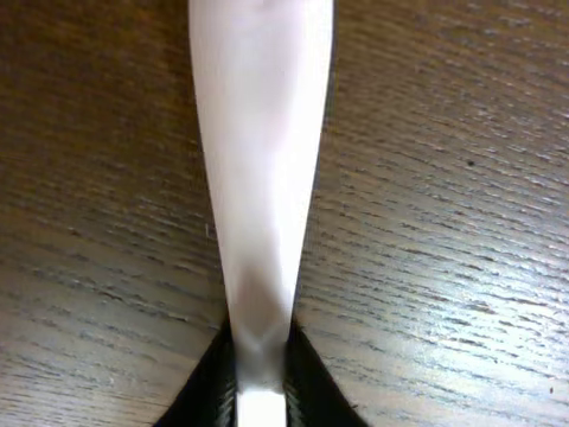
Where in the image do you see the white utensil, and how far from the camera (in cm)? Answer "can't see it" if you can't see it.
=> (262,141), 6.8cm
